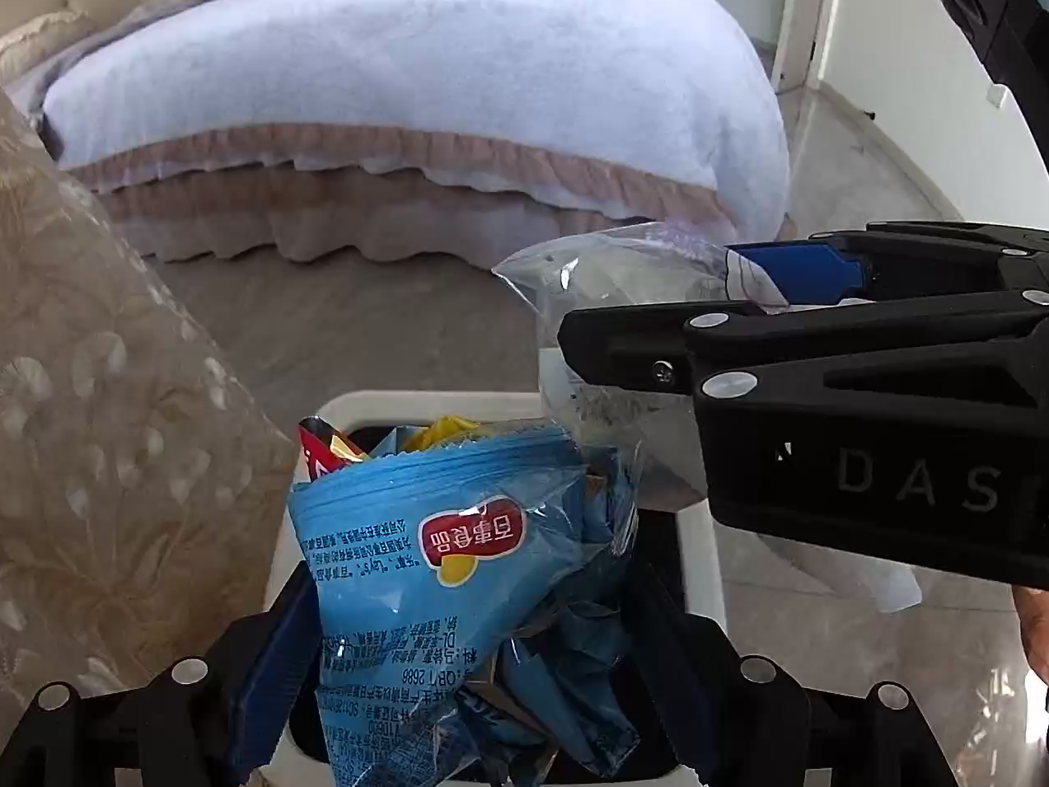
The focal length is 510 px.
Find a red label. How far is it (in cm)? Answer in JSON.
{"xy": [492, 529], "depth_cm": 9.2}
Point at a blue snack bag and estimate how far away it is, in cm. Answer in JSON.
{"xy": [433, 551], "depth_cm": 9.2}
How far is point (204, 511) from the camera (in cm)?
20.9
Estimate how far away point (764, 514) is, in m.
0.054
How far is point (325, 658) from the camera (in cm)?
9.6
